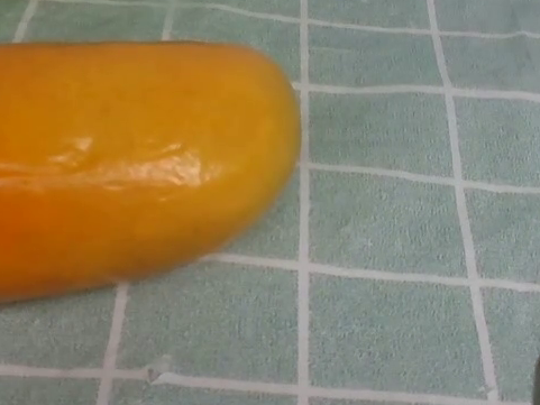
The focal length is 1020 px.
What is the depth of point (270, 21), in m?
0.36
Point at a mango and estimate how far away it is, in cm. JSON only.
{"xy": [56, 166], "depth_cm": 23.4}
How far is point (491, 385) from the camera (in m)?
0.26
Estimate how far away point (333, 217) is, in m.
0.30
